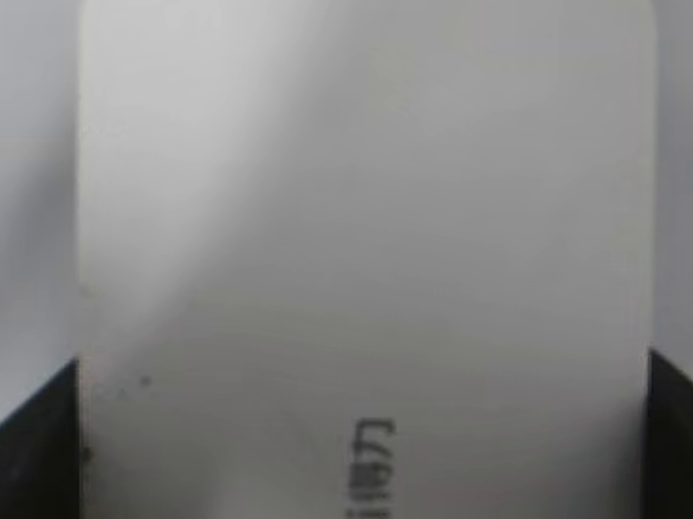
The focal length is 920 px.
Q1. Find the real distance, not the image one, between point (287, 233) and the eraser seen at (367, 176). (Unit: centimeters)
A1. The distance from point (287, 233) to the eraser seen at (367, 176) is 1.0 cm.

Q2. please estimate depth for the eraser seen at (367, 176)
(Unit: centimeters)
A2. From the lens, the eraser seen at (367, 176) is about 9.5 cm away.

Q3. Point (684, 380) and point (669, 412): distance (centimeters)?
A3. distance from point (684, 380) to point (669, 412) is roughly 1.0 cm

Q4. Determine whether point (684, 380) is positioned at a distance of less than 4.8 cm from the camera. Write 1 for yes and 0 for no.
A4. 0

